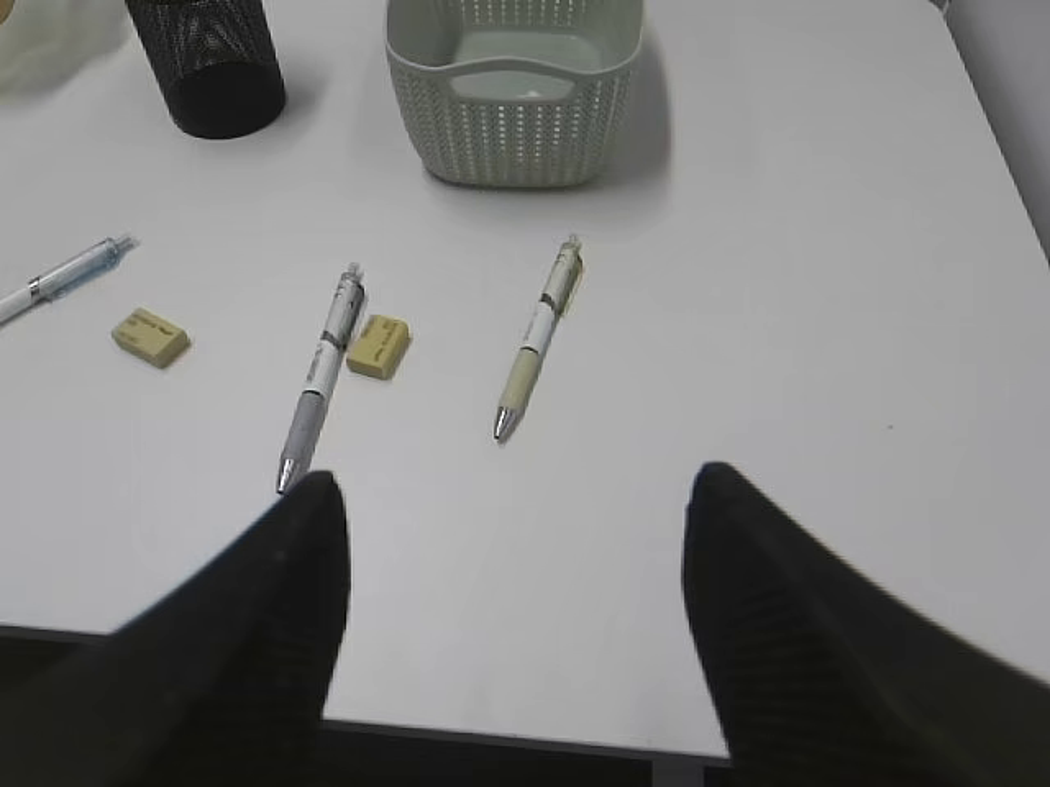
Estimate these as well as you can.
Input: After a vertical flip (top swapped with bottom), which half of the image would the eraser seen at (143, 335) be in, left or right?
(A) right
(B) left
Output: (B) left
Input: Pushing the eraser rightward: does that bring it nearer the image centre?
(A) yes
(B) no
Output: (A) yes
